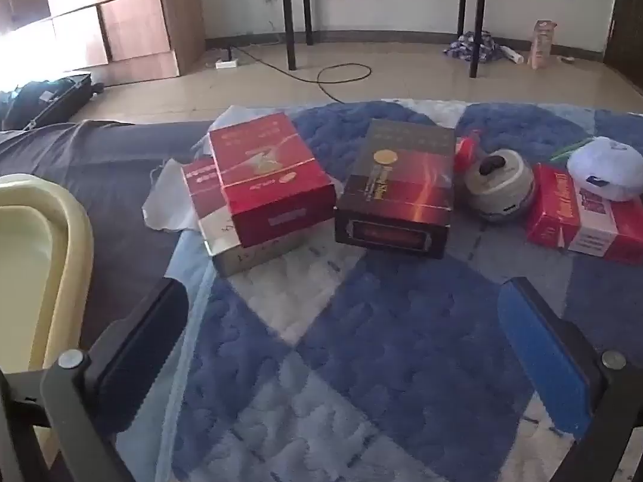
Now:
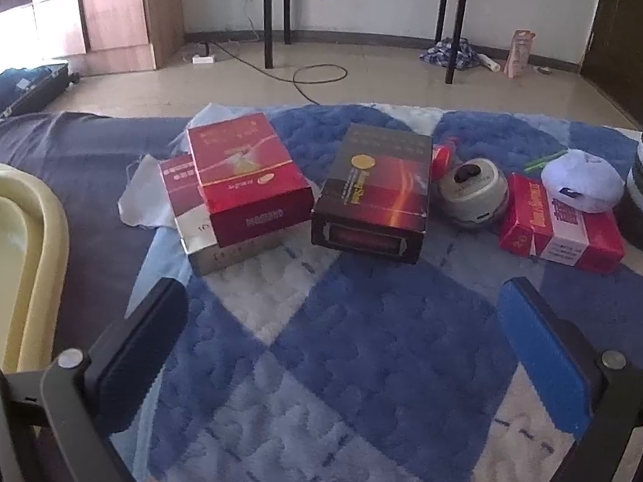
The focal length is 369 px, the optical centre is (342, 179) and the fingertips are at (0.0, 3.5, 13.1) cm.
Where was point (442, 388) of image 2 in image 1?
[470, 386]
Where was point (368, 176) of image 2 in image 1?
[391, 171]
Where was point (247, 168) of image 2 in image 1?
[268, 168]
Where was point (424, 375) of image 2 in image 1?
[452, 373]
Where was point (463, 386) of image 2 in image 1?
[492, 385]
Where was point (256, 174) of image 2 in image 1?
[277, 173]
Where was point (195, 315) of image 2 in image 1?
[218, 317]
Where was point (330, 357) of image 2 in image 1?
[355, 357]
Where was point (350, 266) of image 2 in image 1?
[376, 263]
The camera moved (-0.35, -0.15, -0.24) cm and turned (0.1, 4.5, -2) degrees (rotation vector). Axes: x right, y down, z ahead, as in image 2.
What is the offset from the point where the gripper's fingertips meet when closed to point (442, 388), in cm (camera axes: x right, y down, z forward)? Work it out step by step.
In image 1: (470, 386)
Lens distortion: too large to triangulate
Estimated depth ~ 15.6 cm
Right of the camera ~ 4.9 cm
Down from the camera ~ 10.3 cm
From the fingertips = (right, down, depth) - fingertips = (4.9, 10.3, 15.6) - (0.0, 3.5, 13.1) = (4.9, 6.8, 2.5) cm
Between the fingers? no
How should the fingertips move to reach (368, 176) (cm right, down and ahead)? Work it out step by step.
In image 1: (391, 171)
Lens distortion: small
Without the rotation = (391, 171) rotated by (-0.1, -4.5, 2) degrees = (362, 173)
Disparity in x = 362 - 368 = -6 px, too small to triangulate
Estimated depth ~ 19.6 cm
Right of the camera = (x - centre x) * depth / focal length = (368 - 342) * 19.6 / 369 = 1.4 cm
Down from the camera = (y - centre y) * depth / focal length = (176 - 179) * 19.6 / 369 = -0.2 cm
From the fingertips = (right, down, depth) - fingertips = (1.4, -0.2, 19.6) - (0.0, 3.5, 13.1) = (1.4, -3.7, 6.5) cm
Between the fingers? no
